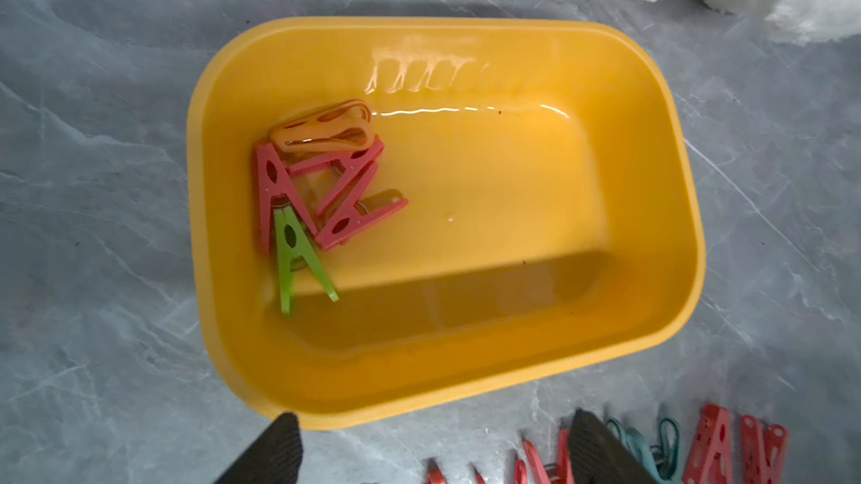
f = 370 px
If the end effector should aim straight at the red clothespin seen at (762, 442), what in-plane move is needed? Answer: Right: 22.7 cm and down: 15.9 cm.
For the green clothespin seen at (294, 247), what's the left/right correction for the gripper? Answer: Left: 8.1 cm.
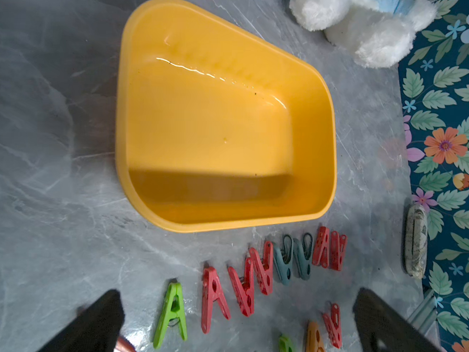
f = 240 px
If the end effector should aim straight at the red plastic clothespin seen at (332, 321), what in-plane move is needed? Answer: Right: 13.1 cm and down: 26.6 cm.
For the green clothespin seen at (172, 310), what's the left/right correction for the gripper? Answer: Left: 6.5 cm.
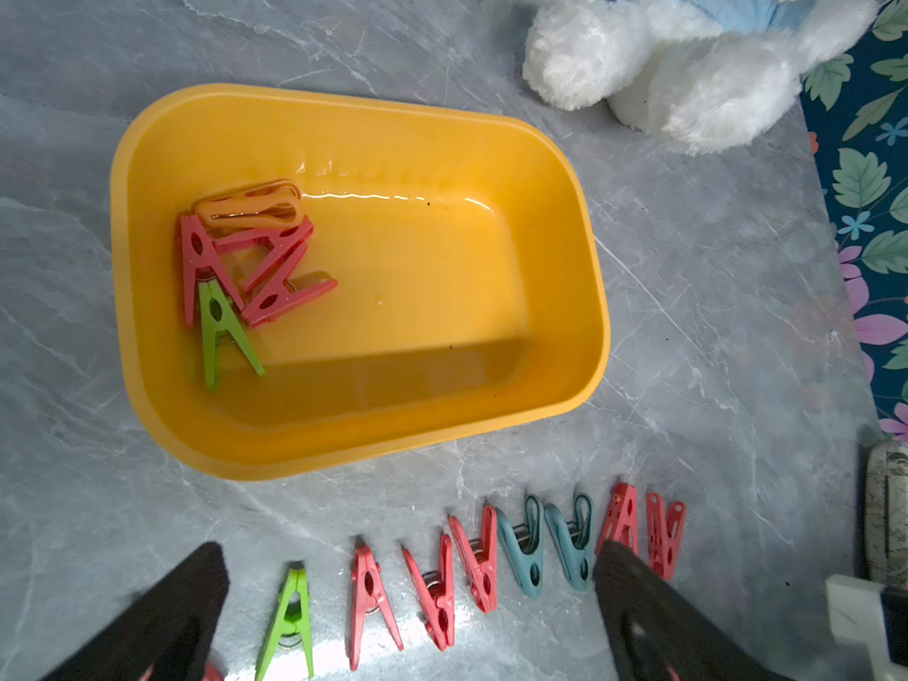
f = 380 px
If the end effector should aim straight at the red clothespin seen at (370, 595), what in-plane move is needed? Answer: Left: 2.7 cm and down: 12.4 cm.
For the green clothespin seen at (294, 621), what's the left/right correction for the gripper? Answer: Left: 6.5 cm.
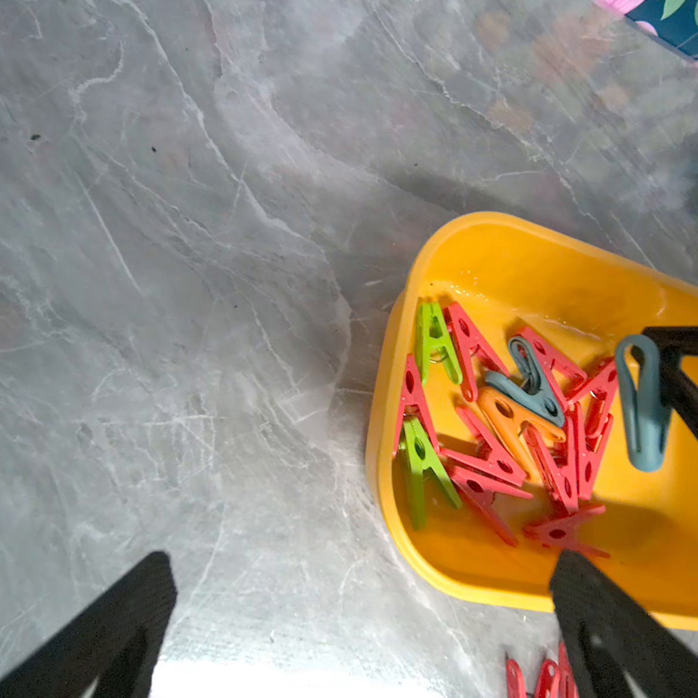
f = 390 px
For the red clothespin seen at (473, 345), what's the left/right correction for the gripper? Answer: Right: 6.1 cm.
